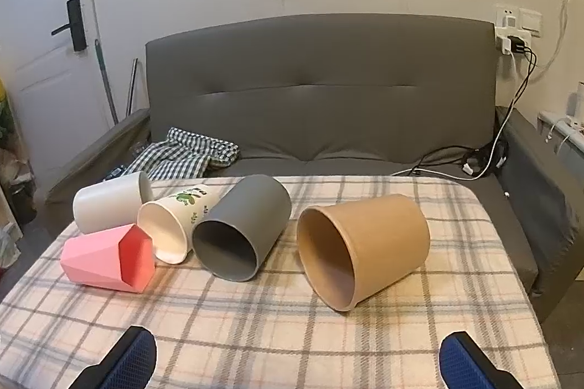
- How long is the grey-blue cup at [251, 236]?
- 11.4 centimeters
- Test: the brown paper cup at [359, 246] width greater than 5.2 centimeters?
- yes
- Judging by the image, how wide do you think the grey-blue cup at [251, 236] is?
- 6.5 centimeters
